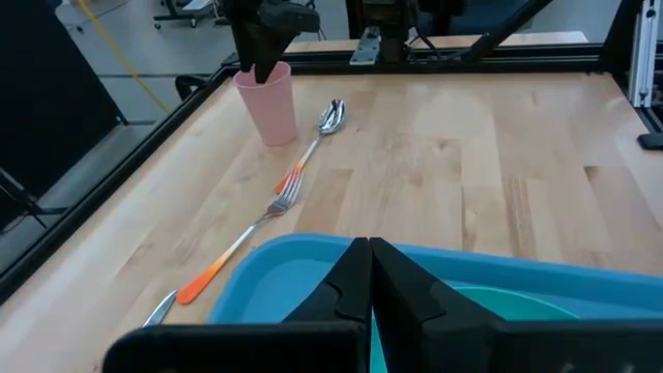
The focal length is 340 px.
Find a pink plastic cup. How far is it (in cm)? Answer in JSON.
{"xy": [267, 97], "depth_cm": 46.8}
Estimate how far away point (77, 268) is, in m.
0.399
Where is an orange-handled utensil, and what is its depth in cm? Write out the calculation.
Location: (286, 197)
Edges: (182, 304), (301, 179)
Size in pixels = √((301 - 182)² + (304 - 179)²) = 173 px
Physical size ≈ 20.7 cm
Depth = focal length · physical size / size in pixels = 340 · 20.7 / 173 = 40.7 cm
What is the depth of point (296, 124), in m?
0.565
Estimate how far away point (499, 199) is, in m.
0.389
